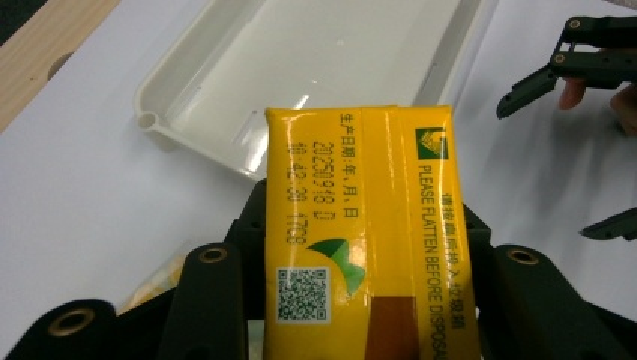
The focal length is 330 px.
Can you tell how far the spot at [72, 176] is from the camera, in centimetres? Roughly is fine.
25
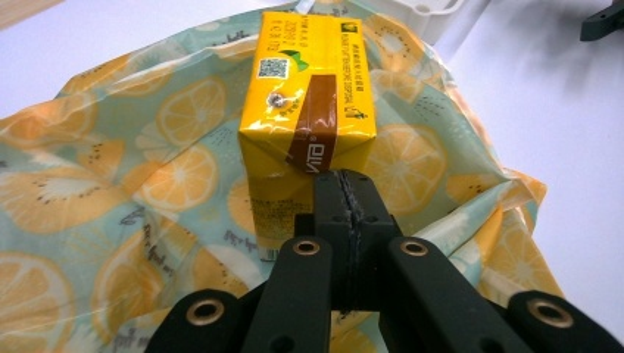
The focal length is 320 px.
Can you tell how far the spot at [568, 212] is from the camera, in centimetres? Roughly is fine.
21
